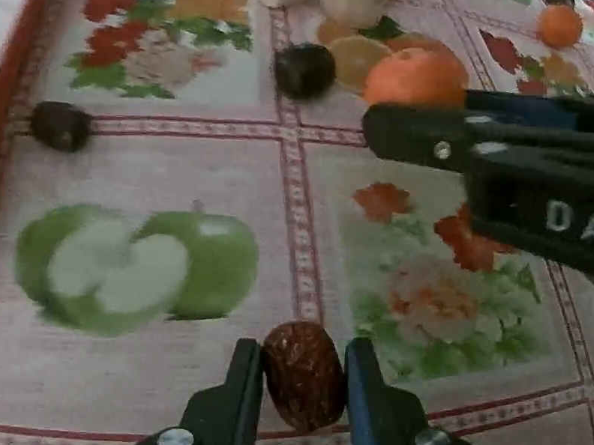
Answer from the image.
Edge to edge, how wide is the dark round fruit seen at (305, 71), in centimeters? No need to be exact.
around 3 centimeters
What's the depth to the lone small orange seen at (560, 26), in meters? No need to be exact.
around 0.27 meters
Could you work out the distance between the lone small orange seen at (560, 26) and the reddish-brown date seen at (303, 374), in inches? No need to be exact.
around 12 inches
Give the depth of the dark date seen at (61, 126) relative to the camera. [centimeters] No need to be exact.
around 15 centimeters
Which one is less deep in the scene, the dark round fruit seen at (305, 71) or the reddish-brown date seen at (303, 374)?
the reddish-brown date
